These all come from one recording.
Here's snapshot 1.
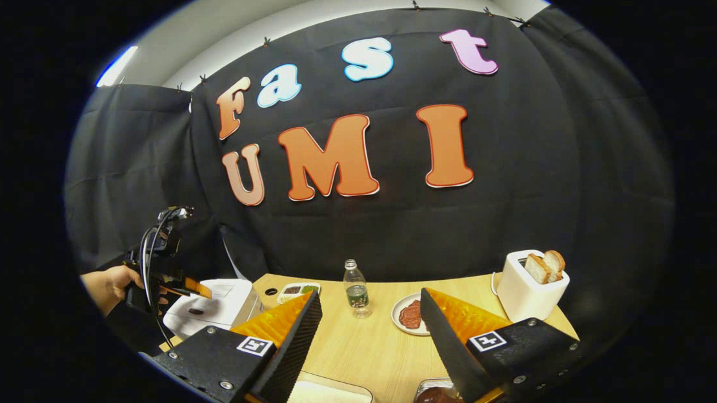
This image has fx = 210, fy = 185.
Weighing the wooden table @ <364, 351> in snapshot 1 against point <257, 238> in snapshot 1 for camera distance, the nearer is the wooden table @ <364, 351> in snapshot 1.
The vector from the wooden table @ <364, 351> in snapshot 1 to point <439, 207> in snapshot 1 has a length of 52 centimetres.
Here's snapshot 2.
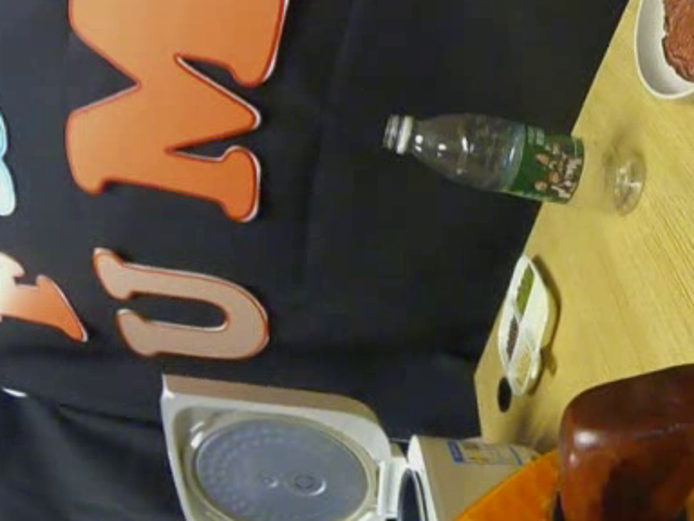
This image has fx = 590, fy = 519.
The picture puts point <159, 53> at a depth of 64 centimetres.
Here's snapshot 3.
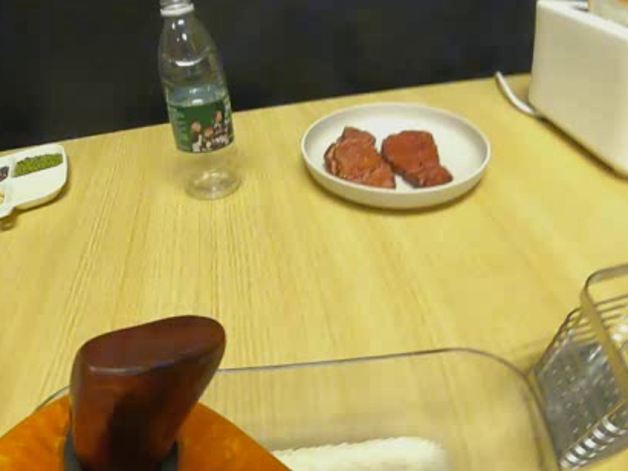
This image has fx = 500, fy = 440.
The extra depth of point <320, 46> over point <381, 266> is 26 centimetres.
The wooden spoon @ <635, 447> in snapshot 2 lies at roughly 8 centimetres from the camera.
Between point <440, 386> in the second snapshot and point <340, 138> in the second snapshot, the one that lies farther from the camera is point <440, 386> in the second snapshot.
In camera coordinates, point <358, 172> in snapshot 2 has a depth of 72 centimetres.
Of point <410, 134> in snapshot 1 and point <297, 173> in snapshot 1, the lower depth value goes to point <410, 134> in snapshot 1.
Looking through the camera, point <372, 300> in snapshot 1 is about 60 centimetres away.
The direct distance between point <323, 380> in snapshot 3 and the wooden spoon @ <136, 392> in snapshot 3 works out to 23 centimetres.
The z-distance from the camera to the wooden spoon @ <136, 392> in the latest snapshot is 8 centimetres.
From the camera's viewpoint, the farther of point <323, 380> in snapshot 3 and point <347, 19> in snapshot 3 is point <347, 19> in snapshot 3.
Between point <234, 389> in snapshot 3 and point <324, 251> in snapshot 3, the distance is 16 centimetres.
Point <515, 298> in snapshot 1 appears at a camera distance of 33 centimetres.
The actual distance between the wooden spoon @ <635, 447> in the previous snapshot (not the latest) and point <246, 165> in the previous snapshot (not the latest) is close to 69 centimetres.
